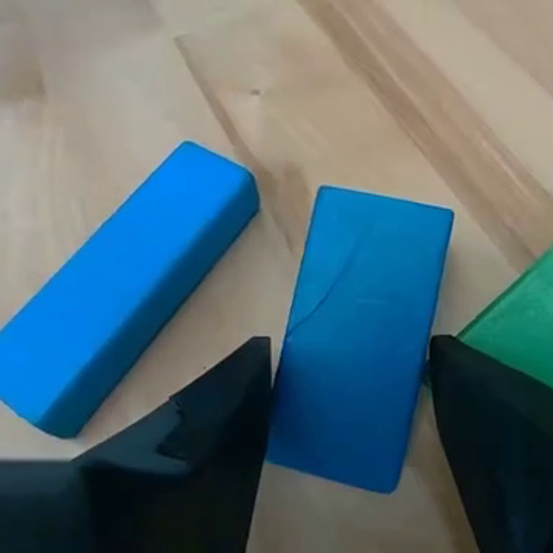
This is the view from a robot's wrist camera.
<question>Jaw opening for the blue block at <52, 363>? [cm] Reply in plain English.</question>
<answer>The blue block at <52, 363> has a width of 2.5 centimetres.</answer>
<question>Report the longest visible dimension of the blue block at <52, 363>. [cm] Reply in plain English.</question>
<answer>The longest visible dimension of the blue block at <52, 363> is 6.8 centimetres.</answer>
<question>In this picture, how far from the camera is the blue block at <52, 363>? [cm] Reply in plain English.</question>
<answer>The blue block at <52, 363> has a depth from the camera of 9.7 centimetres.</answer>
